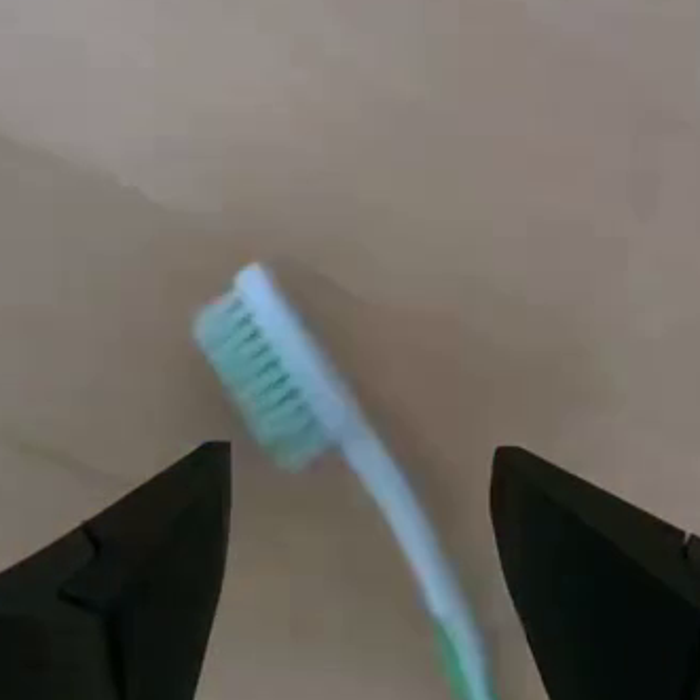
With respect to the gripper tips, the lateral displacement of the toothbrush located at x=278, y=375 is 1.3 centimeters to the left.
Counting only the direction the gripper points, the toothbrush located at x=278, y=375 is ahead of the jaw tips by 1.0 centimeters.
